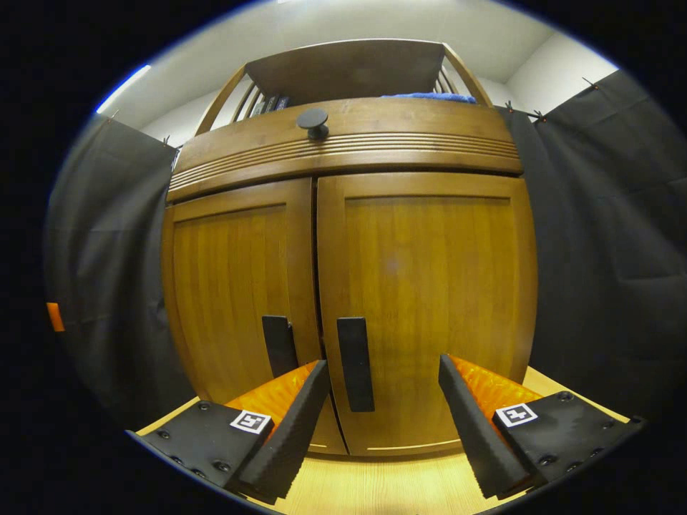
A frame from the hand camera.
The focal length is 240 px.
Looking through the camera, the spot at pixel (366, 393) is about 22.1 centimetres away.
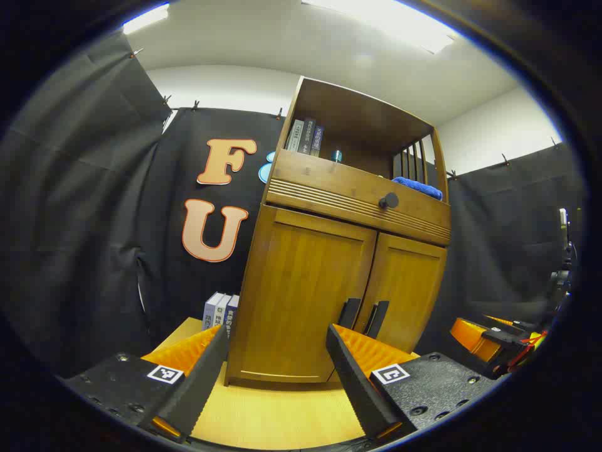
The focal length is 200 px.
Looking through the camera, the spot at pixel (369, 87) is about 66.7 centimetres away.
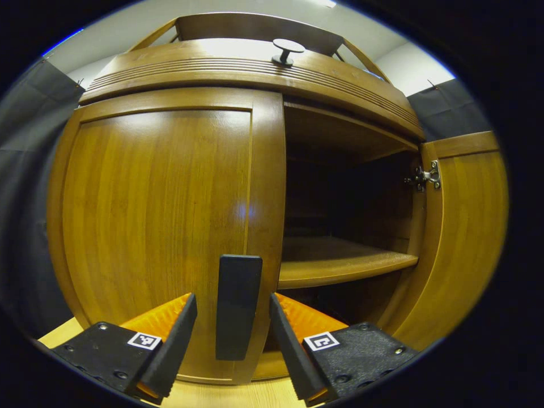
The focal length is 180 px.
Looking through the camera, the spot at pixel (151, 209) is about 13.2 centimetres away.
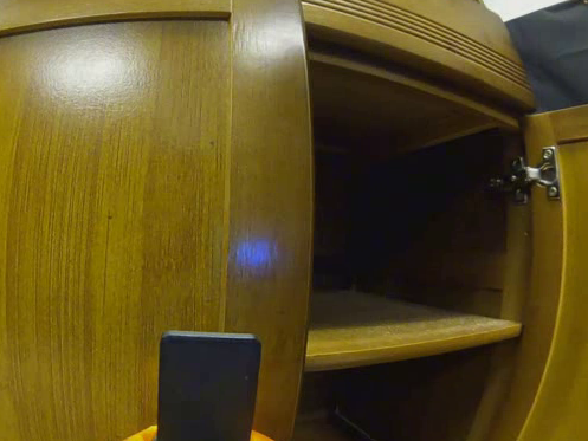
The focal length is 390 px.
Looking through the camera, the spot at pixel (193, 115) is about 15.1 centimetres away.
